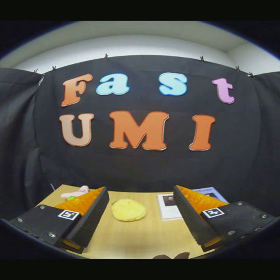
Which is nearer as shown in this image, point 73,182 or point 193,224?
point 193,224

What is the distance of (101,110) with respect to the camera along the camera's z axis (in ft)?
2.17

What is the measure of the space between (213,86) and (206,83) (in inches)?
2.23

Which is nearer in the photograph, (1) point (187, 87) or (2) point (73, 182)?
(1) point (187, 87)

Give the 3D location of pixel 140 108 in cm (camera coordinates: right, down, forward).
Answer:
(0.3, -17.3, 64.7)

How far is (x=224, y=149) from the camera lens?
66.2 cm

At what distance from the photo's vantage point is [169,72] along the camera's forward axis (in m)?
0.59

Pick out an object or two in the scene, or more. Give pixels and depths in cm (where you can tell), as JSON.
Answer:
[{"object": "white sheet", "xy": [169, 208]}, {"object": "booklet", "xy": [211, 191], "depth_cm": 63.3}, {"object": "pale wooden table", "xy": [137, 240]}]

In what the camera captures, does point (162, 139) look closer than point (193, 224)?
No

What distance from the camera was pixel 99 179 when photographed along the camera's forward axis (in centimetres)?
78.7

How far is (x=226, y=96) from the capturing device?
580 mm

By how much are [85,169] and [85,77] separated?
2.086 feet

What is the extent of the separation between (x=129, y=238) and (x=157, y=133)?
1.903 feet

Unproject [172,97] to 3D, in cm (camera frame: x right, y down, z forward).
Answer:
(18.6, -24.2, 61.5)

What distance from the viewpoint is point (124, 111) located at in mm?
652

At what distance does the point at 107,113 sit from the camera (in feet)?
2.18

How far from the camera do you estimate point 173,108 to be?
0.63 meters

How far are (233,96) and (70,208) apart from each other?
0.93 meters
